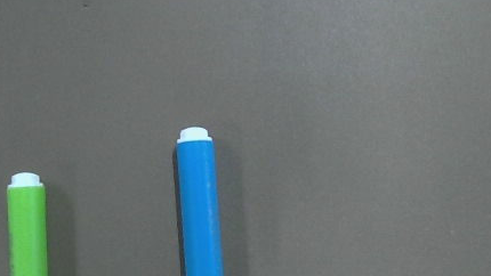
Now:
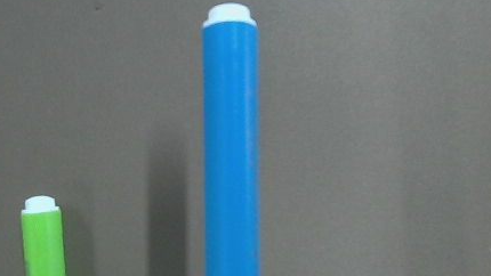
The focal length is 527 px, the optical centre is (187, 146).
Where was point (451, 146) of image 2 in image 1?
[413, 135]
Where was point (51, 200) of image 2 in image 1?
[36, 176]
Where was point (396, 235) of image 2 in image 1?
[361, 218]
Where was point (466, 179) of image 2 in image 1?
[427, 166]
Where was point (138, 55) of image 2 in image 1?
[122, 48]
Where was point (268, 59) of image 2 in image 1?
[242, 53]
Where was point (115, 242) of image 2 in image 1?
[96, 221]
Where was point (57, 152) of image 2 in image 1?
[44, 136]
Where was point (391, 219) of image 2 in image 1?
[356, 203]
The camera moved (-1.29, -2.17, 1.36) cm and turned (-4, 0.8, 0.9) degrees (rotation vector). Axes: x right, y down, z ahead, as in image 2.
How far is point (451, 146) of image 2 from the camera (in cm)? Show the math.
In image 1: (413, 135)
Lens distortion: small
Corrected for the turn = (413, 135) rotated by (4, -0.8, -0.9) degrees = (405, 95)
Disparity in y = 95 - 146 = -51 px
Pixels from centre = 95 - 146 = -51 px
Depth = (focal length * move down - pixels from centre * move ahead) / disparity = (527 * (-2.17) - (-51) * 1.36) / (-51) = (-1143.59 - (-69.36)) / (-51) = -1074.23 / (-51) = 21.1 cm
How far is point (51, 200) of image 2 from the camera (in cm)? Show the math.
In image 1: (36, 176)
Lens distortion: small
Corrected for the turn = (36, 176) rotated by (4, -0.8, -0.9) degrees = (28, 142)
Disparity in y = 142 - 200 = -58 px
Pixels from centre = 142 - 146 = -4 px
Depth = (focal length * move down - pixels from centre * move ahead) / disparity = (527 * (-2.17) - (-4) * 1.36) / (-58) = (-1143.59 - (-5.44)) / (-58) = -1138.15 / (-58) = 19.6 cm
